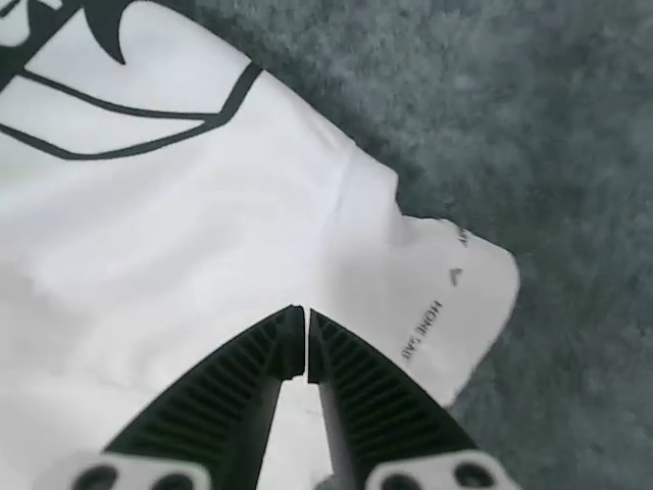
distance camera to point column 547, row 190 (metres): 0.188
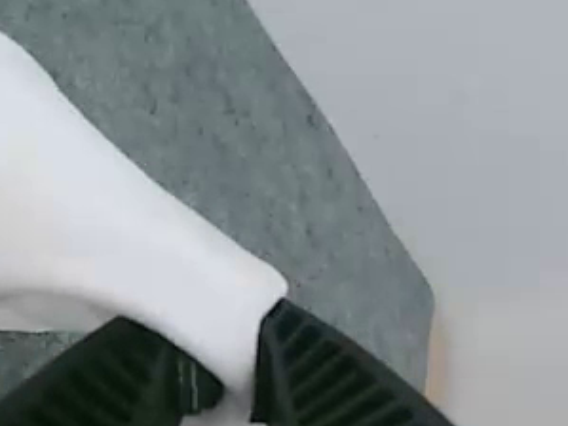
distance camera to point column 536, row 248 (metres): 0.539
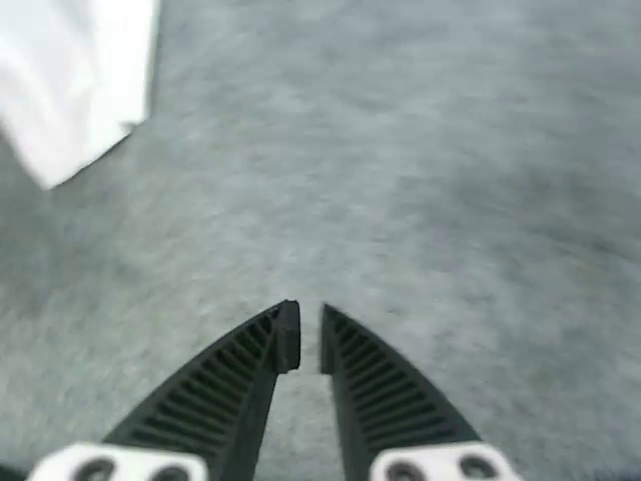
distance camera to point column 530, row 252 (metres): 0.232
